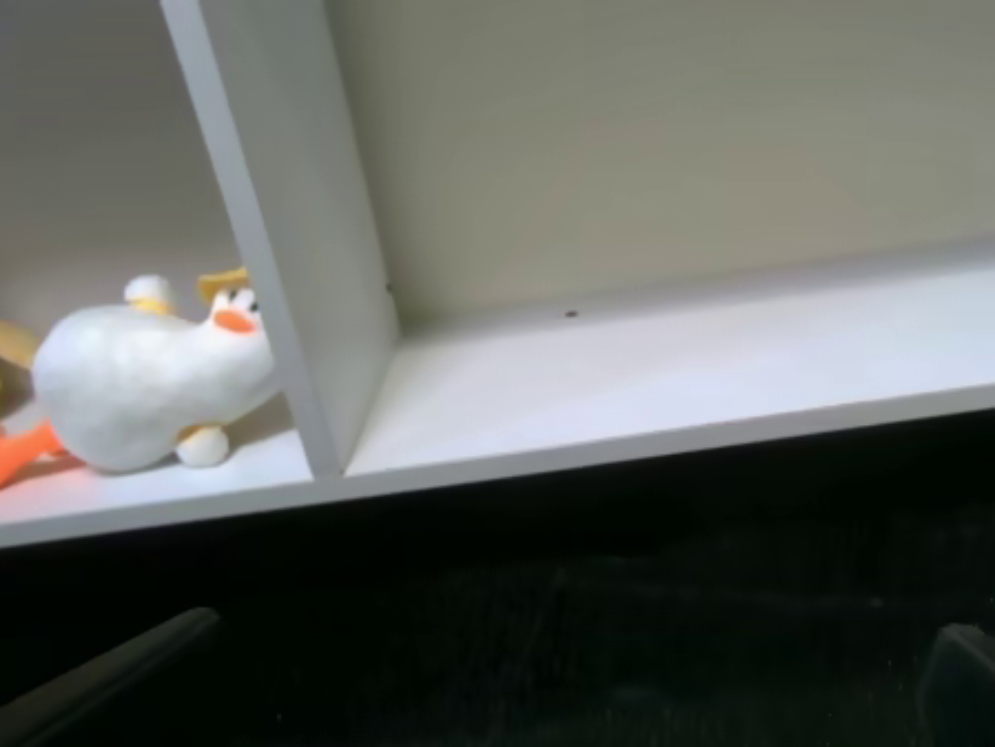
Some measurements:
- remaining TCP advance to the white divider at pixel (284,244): 21 centimeters
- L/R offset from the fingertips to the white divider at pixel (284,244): 12 centimeters left
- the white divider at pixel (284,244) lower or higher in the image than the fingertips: higher
